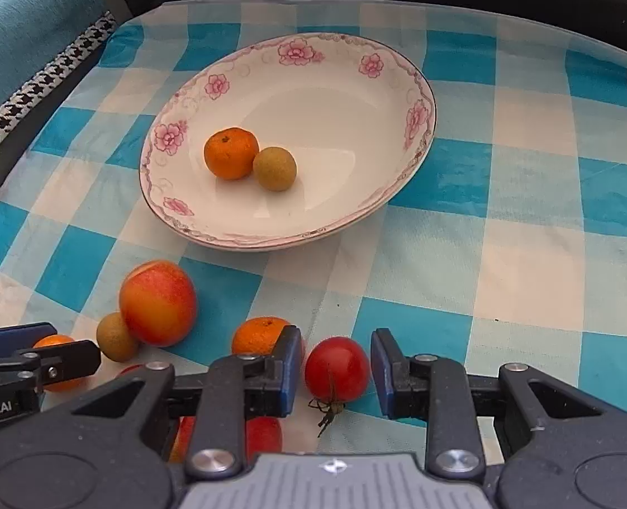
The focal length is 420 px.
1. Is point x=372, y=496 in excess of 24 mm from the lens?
Yes
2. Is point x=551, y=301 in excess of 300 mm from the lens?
No
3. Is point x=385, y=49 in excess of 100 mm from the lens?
Yes
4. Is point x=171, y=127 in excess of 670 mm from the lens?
No
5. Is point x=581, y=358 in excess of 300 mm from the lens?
No
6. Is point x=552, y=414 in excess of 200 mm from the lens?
No
